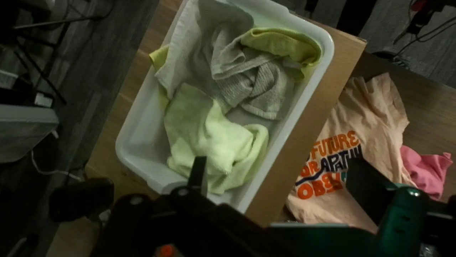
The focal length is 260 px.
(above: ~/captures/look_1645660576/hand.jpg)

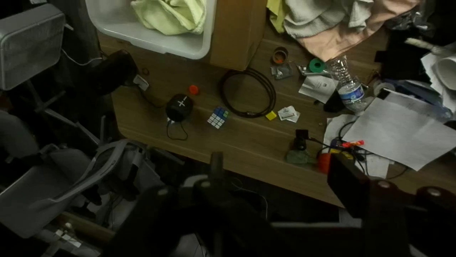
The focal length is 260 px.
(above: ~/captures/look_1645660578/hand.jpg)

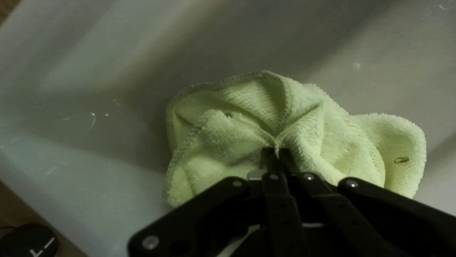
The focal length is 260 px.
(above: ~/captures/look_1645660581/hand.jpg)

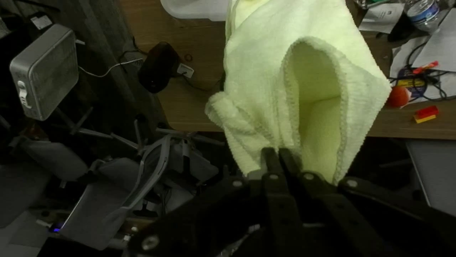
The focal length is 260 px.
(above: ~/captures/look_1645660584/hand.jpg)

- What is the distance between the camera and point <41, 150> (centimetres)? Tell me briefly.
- The z-distance from the camera to point <41, 150> is 210cm.
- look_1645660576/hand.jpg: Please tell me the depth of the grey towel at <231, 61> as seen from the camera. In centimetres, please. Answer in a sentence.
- The grey towel at <231, 61> has a depth from the camera of 45cm.
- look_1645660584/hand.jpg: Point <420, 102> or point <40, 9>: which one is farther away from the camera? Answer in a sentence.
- Given point <420, 102> and point <40, 9>, the farther one from the lens is point <40, 9>.
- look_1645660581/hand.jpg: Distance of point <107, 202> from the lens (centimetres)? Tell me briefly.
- The range from the camera to point <107, 202> is 15cm.
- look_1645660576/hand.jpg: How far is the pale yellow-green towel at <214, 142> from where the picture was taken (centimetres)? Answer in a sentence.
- From where the picture was taken, the pale yellow-green towel at <214, 142> is about 47cm away.
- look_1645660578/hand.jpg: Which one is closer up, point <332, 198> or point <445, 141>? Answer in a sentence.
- In the depth comparison of point <332, 198> and point <445, 141>, the closer one is point <445, 141>.
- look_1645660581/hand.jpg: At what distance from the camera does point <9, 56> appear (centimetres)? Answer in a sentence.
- Relative to the camera, point <9, 56> sits at a depth of 11cm.
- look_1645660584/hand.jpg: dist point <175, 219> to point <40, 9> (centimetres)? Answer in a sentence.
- The actual distance between point <175, 219> and point <40, 9> is close to 226cm.
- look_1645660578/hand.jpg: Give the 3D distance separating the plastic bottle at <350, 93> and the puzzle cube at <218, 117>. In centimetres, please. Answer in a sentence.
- Measured point to point, the plastic bottle at <350, 93> and the puzzle cube at <218, 117> are 48cm apart.
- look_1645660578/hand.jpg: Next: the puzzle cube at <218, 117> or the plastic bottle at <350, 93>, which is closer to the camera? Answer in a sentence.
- Between the puzzle cube at <218, 117> and the plastic bottle at <350, 93>, the one that comes first in depth is the plastic bottle.
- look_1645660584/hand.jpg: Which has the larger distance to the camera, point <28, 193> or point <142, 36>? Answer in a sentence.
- When point <28, 193> and point <142, 36> are compared by camera distance, the farther is point <28, 193>.
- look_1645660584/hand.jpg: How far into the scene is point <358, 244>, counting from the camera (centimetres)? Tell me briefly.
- Looking through the camera, point <358, 244> is about 8cm away.
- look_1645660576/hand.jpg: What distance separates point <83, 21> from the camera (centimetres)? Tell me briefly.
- The estimated depth of point <83, 21> from the camera is 183cm.
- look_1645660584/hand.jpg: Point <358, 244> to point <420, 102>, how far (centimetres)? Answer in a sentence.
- The vector from point <358, 244> to point <420, 102> has a length of 116cm.
